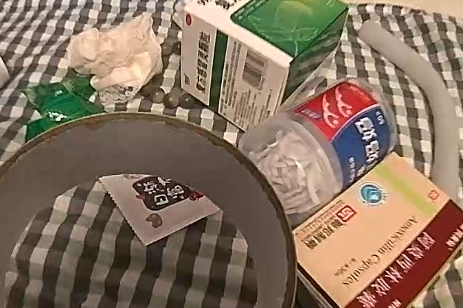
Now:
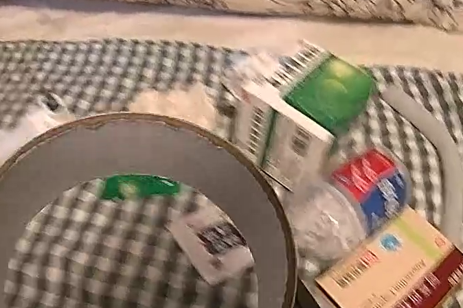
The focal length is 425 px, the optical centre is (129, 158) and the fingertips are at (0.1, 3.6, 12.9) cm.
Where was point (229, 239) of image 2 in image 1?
[171, 191]
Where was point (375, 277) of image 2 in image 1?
[354, 237]
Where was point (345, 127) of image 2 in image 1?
[313, 61]
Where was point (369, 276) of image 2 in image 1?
[346, 236]
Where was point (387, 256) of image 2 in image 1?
[369, 211]
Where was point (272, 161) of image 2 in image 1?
[224, 98]
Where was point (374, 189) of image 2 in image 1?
[350, 129]
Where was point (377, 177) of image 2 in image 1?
[354, 114]
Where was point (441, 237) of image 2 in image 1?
[435, 190]
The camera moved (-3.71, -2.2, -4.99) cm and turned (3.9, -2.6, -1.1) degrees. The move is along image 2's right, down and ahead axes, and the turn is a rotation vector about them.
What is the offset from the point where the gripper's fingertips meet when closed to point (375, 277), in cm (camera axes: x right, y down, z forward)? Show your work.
Match in image 1: (354, 237)
Lens distortion: too large to triangulate
Estimated depth ≈ 23.8 cm
Right of the camera ≈ 16.2 cm
Down from the camera ≈ 7.8 cm
Offset = (right, down, depth) − fingertips = (16.2, 7.8, 23.8) − (0.1, 3.6, 12.9) = (16.1, 4.2, 10.9) cm
If I closed now, would that point be between the fingertips? no
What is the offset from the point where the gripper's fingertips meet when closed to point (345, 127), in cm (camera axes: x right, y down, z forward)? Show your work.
Match in image 1: (313, 61)
Lens distortion: too large to triangulate
Estimated depth ≈ 29.1 cm
Right of the camera ≈ 16.4 cm
Down from the camera ≈ -2.4 cm
Offset = (right, down, depth) − fingertips = (16.4, -2.4, 29.1) − (0.1, 3.6, 12.9) = (16.3, -6.0, 16.2) cm
If I closed now, would that point be between the fingertips? no
